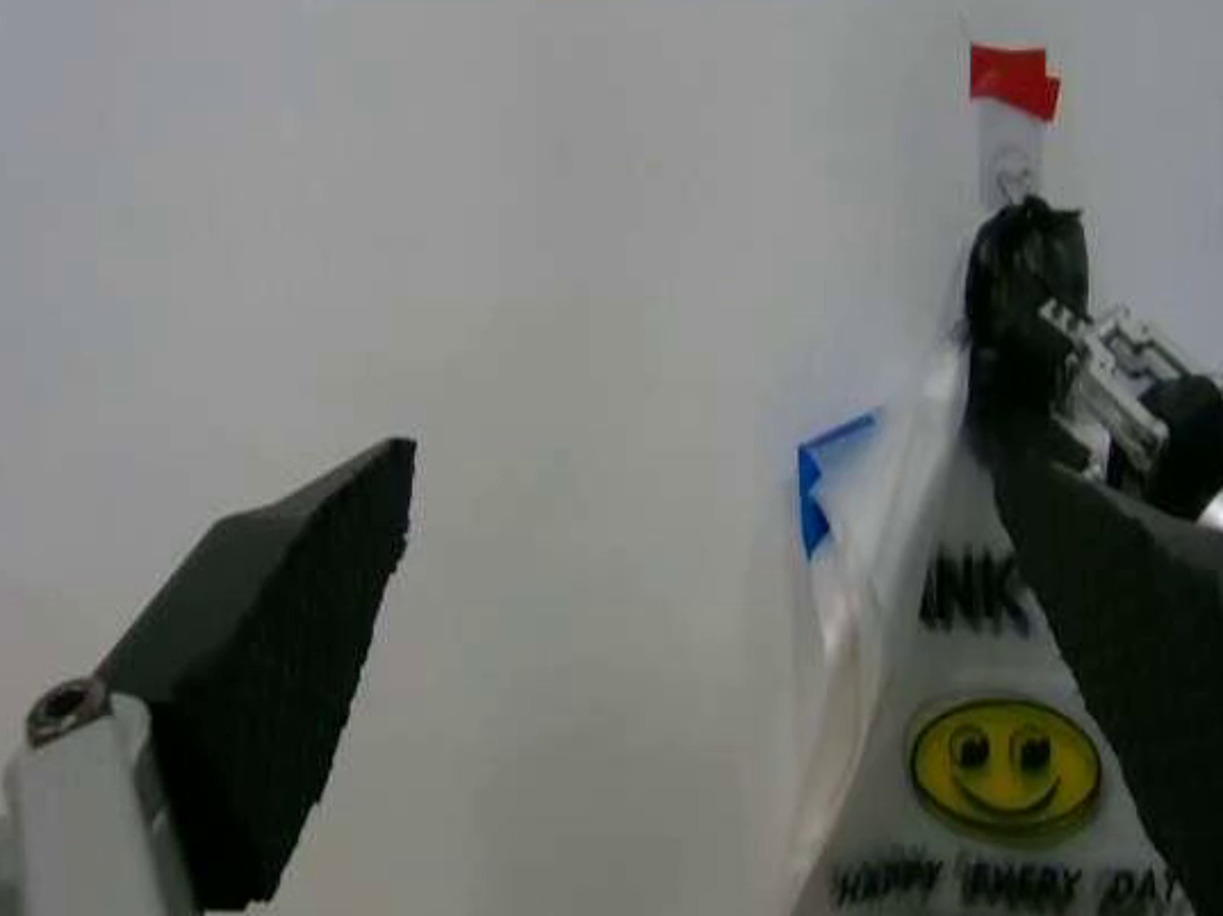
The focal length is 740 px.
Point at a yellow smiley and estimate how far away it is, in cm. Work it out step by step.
Pixel: (1005, 769)
Opposite edges: (912, 770), (1098, 770)
Span in pixels = 1098 - 912 = 186 px
Real span ~ 11.0 cm
Distance = focal length * real span / span in pixels = 740 * 11.0 / 186 = 43.8 cm
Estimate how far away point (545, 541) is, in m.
0.458
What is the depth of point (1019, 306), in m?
0.438
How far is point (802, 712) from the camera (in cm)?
45.7
